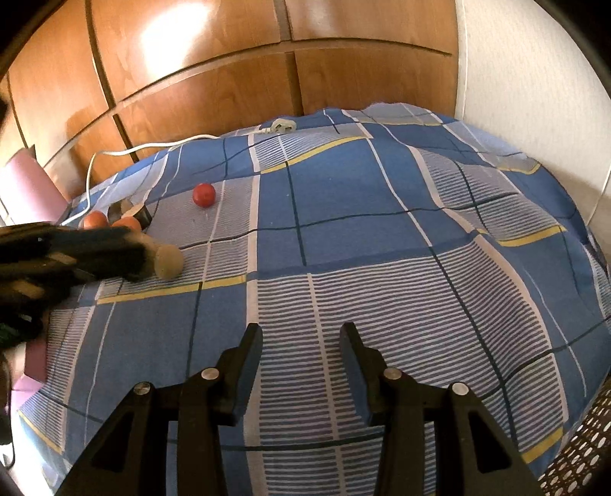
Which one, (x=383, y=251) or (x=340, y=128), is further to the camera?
(x=340, y=128)

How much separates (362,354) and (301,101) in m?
0.475

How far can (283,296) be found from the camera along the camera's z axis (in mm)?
146

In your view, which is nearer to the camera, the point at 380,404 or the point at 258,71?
the point at 380,404

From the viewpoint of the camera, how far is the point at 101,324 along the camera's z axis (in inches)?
5.75

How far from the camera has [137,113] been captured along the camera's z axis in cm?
33.0

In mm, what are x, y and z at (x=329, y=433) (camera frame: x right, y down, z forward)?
(13, 76, 87)

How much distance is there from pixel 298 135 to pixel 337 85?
0.244m

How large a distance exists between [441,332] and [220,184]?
264 millimetres

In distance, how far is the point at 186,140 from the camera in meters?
0.358

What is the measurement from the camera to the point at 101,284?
18.0 centimetres

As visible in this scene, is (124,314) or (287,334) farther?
(124,314)

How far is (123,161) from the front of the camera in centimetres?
40.0

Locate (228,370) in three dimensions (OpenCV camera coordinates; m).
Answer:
(-0.028, 0.041, 0.083)

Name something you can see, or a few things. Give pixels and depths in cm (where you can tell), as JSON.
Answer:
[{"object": "pink kettle", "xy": [26, 183]}, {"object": "tan fruit", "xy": [170, 261], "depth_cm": 15.9}, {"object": "wicker basket", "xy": [572, 466]}, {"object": "plug", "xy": [280, 125], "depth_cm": 31.1}]

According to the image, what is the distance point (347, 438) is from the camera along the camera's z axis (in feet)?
0.276

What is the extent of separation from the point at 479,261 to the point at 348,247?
0.100 meters

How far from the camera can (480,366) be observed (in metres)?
0.092
